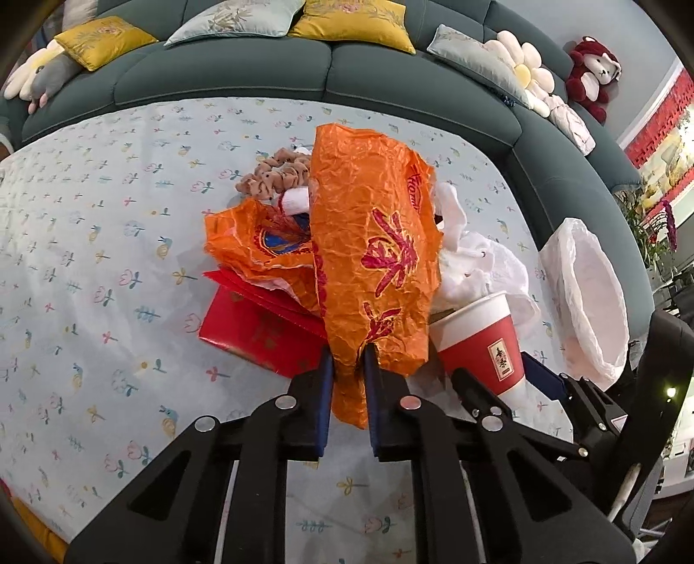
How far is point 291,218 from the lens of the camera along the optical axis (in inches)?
8.30

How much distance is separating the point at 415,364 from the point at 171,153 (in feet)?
1.030

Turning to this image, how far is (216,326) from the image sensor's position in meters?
0.165

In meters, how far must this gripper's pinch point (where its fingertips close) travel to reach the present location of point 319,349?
0.050

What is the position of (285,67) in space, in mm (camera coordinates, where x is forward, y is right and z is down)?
(535, -169, -581)

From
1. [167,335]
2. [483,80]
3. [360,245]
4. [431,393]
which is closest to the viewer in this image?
[360,245]

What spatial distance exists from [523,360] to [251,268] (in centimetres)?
21.3

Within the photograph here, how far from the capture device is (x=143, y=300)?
0.525ft

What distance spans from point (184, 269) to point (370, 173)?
0.157 meters

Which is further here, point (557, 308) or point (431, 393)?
point (557, 308)

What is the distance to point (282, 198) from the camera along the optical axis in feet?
0.608

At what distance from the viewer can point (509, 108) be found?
0.758m

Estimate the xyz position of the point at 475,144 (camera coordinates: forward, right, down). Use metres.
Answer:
(0.759, 0.441, -0.477)

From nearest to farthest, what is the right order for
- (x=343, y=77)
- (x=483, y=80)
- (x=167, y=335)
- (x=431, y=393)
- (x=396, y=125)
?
(x=167, y=335)
(x=431, y=393)
(x=396, y=125)
(x=343, y=77)
(x=483, y=80)

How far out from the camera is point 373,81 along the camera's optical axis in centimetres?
58.8

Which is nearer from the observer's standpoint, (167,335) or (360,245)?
(360,245)

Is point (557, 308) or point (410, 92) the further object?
point (410, 92)

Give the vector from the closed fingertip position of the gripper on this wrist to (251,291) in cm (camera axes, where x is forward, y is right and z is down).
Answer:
(1.4, -5.4, -2.9)

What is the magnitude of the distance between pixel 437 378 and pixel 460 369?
33mm

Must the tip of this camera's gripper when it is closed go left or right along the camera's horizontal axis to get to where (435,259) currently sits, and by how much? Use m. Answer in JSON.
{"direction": "right", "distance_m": 0.047}

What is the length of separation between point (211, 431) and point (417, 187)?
138 millimetres

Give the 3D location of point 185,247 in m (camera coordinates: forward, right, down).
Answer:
(0.187, -0.131, -0.028)

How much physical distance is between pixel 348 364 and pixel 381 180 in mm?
80

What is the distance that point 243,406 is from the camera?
0.150 meters

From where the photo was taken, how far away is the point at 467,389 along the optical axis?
0.147 m

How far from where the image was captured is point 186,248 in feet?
0.611

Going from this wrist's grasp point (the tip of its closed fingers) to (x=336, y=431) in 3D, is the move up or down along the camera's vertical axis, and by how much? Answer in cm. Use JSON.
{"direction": "down", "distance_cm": 6.3}
